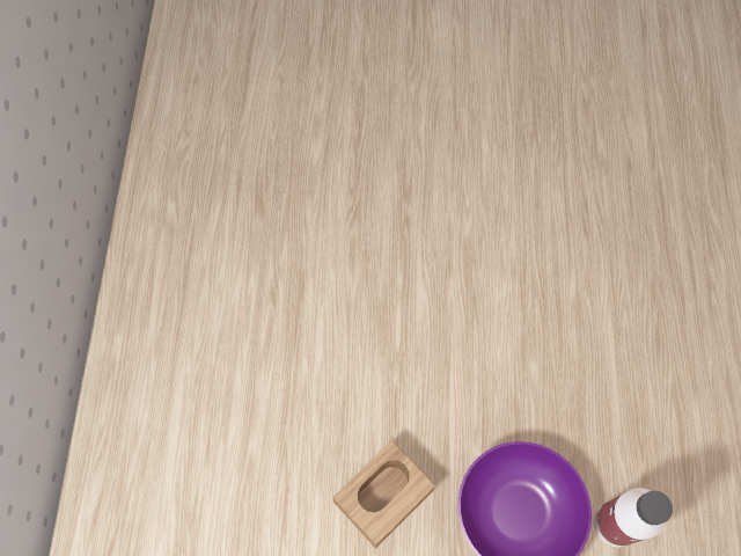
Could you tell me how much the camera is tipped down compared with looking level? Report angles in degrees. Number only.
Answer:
67
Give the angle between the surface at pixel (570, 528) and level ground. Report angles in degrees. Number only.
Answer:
45
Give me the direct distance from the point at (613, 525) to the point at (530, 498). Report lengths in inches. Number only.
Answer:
4
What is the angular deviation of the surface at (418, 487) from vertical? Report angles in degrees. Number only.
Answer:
90
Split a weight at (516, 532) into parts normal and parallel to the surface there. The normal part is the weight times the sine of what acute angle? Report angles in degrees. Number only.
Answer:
90
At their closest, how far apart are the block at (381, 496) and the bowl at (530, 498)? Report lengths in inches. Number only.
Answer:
1
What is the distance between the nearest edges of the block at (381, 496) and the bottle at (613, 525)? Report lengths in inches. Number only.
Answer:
7
